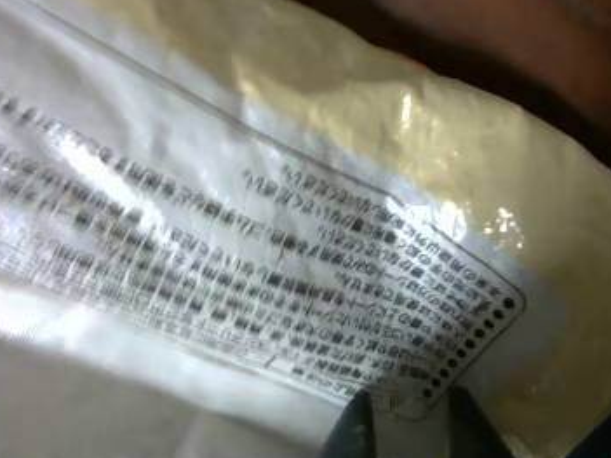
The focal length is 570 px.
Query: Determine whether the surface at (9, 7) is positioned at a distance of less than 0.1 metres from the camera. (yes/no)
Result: yes
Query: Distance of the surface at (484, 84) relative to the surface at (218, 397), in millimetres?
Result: Just about 67 millimetres.
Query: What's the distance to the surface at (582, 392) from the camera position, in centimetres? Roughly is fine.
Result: About 8 centimetres.
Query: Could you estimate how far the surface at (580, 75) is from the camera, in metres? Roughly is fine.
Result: The depth is 0.08 metres.
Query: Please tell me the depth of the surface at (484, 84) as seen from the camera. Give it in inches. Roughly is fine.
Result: It's roughly 3 inches from the lens.
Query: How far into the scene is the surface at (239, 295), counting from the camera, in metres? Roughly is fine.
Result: The surface at (239, 295) sits about 0.09 metres away.
